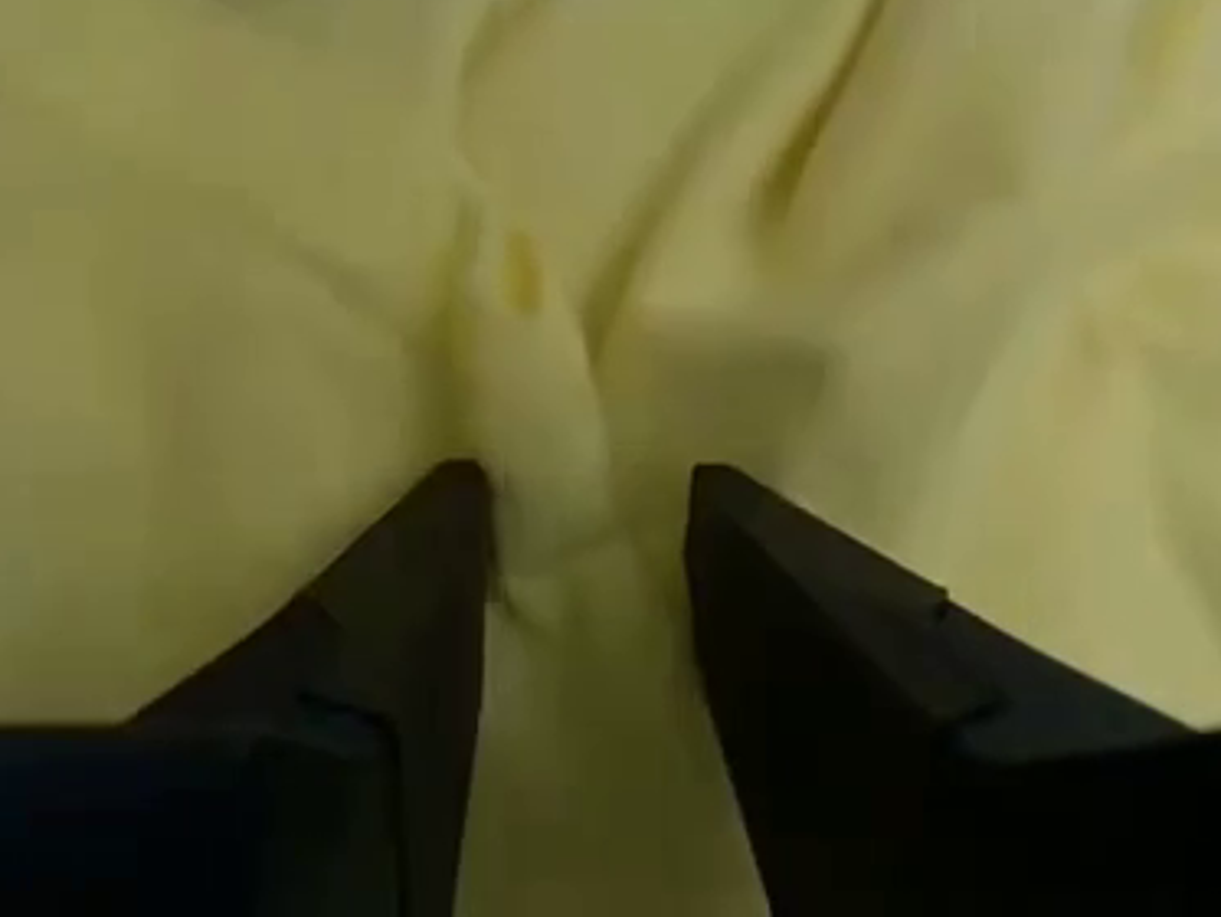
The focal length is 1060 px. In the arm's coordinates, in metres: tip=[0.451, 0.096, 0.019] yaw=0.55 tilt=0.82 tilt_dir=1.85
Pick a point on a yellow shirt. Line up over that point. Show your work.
Yellow shirt: at (561, 538)
Going straight down, the gripper lands at: (609, 524)
Offset right in the picture ≈ -0.006 m
Offset up in the picture ≈ -0.002 m
Picture right, in the arm's axes = (cos(yaw), sin(yaw)) = (cos(0.55), sin(0.55)) = (0.853, 0.523)
Picture up, in the arm's axes = (-sin(yaw), cos(yaw)) = (-0.523, 0.853)
Move = offset right × picture right + offset up × picture up = -0.006 × (0.853, 0.523) + (-0.002) × (-0.523, 0.853) = (-0.004, -0.005) m
New position = tip + move = (0.451, 0.096) + (-0.004, -0.005) = (0.447, 0.091) m
Length of the move = √((-0.004)² + (-0.005)²) = 0.006 m
Already lined up (within 0.02 m)? 0.006 < 0.02, so yes
